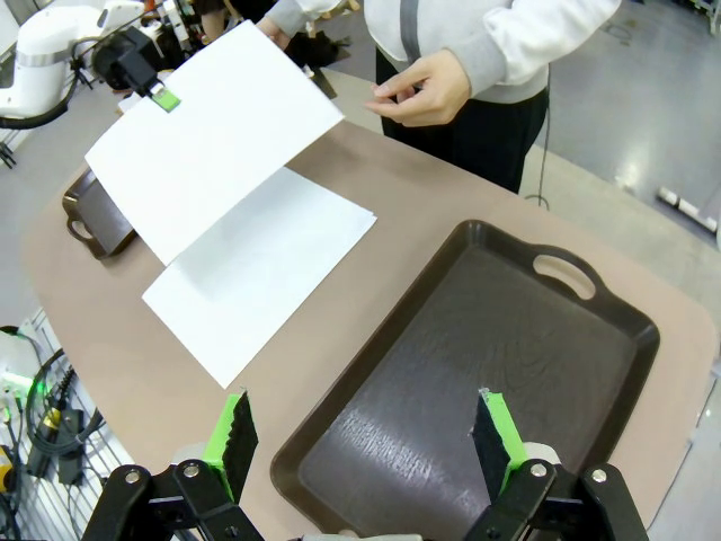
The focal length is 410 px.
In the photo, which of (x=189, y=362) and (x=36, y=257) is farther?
(x=36, y=257)

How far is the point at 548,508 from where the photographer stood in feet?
0.283

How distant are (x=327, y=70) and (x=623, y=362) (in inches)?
92.25

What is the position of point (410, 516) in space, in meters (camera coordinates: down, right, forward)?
(0.237, 0.047, 0.363)

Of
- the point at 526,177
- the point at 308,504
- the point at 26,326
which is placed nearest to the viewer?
the point at 308,504

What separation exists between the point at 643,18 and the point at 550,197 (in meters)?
2.501

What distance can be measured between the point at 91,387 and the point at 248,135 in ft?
1.389

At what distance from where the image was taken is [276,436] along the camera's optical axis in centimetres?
42.7

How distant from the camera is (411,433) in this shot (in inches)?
15.93

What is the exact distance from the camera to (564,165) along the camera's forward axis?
1640 mm

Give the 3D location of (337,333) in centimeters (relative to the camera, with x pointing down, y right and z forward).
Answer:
(6.0, -3.2, 47.5)

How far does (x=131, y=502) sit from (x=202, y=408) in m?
0.420

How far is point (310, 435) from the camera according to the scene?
0.409 metres

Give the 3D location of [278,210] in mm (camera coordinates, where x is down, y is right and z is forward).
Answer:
(-105, -124, 575)

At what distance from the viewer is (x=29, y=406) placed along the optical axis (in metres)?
0.606

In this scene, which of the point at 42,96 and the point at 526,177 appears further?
the point at 526,177

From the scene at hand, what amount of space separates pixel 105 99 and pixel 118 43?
316.4 centimetres

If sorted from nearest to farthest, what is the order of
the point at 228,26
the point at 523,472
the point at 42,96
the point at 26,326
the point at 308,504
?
the point at 523,472
the point at 308,504
the point at 42,96
the point at 26,326
the point at 228,26

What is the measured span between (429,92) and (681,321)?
0.431 m

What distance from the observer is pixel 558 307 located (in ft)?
1.448

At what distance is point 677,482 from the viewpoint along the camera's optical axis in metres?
0.952

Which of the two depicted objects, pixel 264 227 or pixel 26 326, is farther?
pixel 26 326

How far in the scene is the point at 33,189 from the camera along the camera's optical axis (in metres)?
2.328
